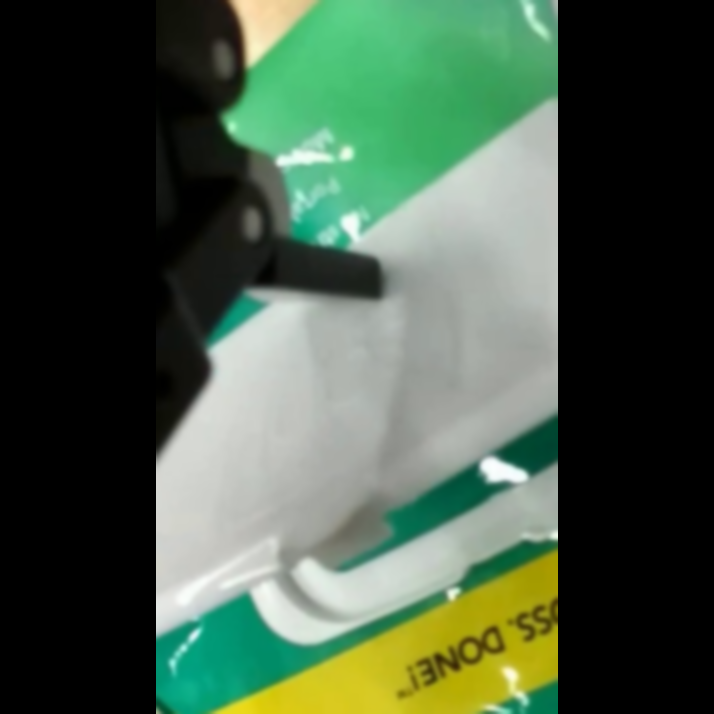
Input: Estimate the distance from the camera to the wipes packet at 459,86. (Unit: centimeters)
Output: 17
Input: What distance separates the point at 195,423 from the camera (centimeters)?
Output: 20
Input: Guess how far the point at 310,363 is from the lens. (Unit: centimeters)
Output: 18
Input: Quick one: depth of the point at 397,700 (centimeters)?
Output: 18
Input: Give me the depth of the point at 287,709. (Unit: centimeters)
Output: 20
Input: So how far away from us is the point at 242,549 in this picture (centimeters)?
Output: 19
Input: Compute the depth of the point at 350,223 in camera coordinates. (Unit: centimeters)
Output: 18
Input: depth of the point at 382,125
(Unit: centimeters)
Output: 17
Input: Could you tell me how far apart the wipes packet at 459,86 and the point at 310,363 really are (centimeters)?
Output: 6
